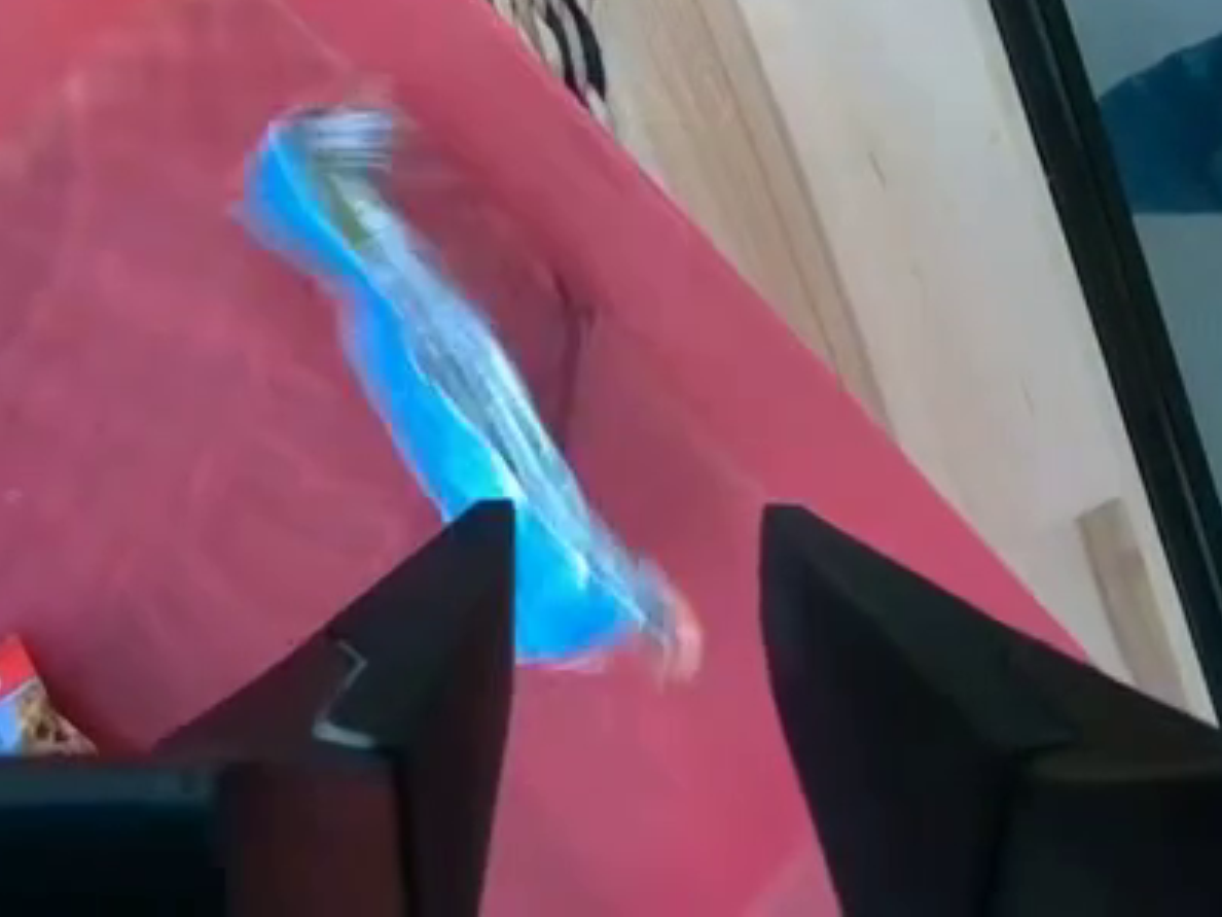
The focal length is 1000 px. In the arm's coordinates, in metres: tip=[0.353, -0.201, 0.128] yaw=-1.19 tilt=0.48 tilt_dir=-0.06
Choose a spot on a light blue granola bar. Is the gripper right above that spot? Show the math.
Light blue granola bar: pixel (433, 378)
Where the gripper would land: (532, 514)
Gap right in the picture: about -0.016 m
Gap up in the picture: about 0.024 m
Picture right, in the arm's axes = (cos(yaw), sin(yaw)) = (cos(-1.19), sin(-1.19)) = (0.372, -0.928)
Picture up, in the arm's axes = (-sin(yaw), cos(yaw)) = (0.928, 0.372)
Move = gap right * picture right + gap up * picture up = -0.016 * (0.372, -0.928) + 0.024 * (0.928, 0.372) = (0.016, 0.024) m
New position = tip + move = (0.353, -0.201) + (0.016, 0.024) = (0.369, -0.177) m
Length of the move = sqrt(0.016^2 + 0.024^2) = 0.029 m
Lined up (within 0.02 m)? 0.029 >= 0.02, so no
